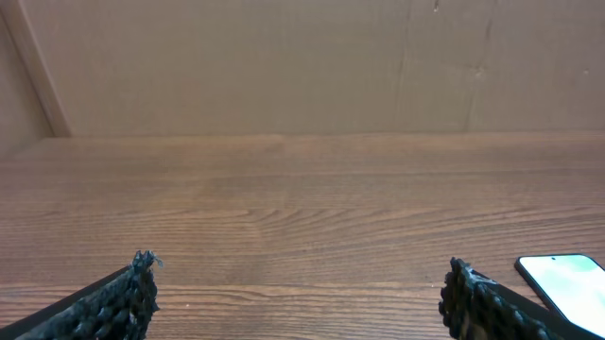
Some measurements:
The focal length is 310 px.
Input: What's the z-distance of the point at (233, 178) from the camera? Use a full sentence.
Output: Relative to the camera, the point at (233, 178) sits at a depth of 47.9 cm.
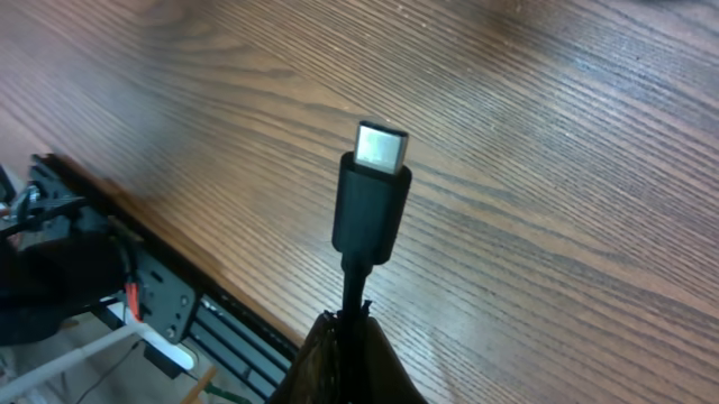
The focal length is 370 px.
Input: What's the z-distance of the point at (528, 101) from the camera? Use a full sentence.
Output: Relative to the camera, the point at (528, 101) sits at a depth of 22.2 cm.
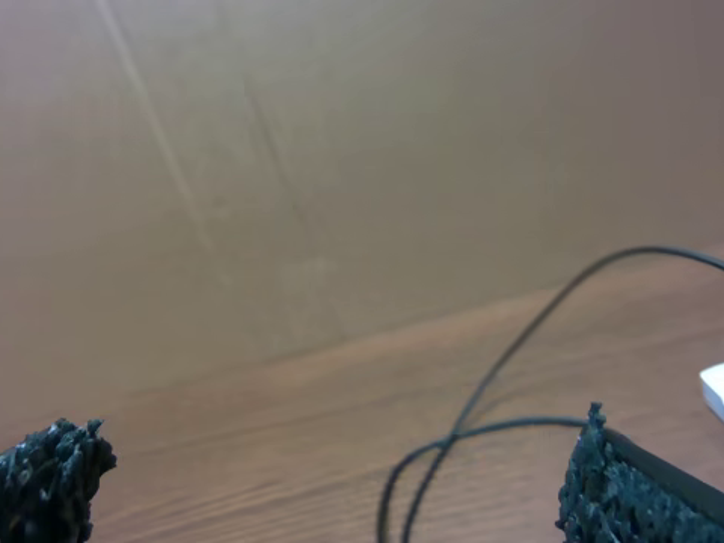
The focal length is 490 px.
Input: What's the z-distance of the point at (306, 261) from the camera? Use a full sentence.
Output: Relative to the camera, the point at (306, 261) sits at a depth of 65.1 cm.
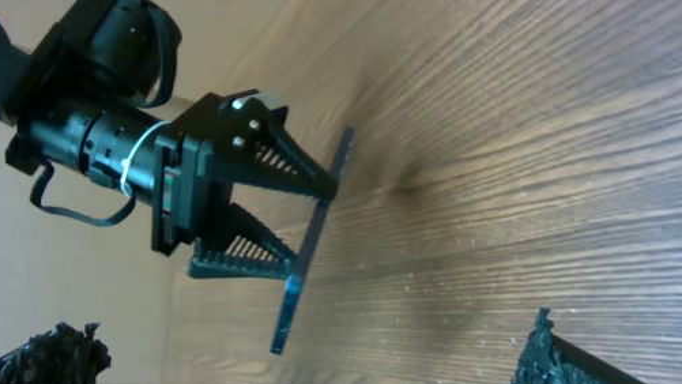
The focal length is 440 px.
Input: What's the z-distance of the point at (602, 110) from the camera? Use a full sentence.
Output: Relative to the camera, the point at (602, 110) sits at a depth of 26.4 cm.
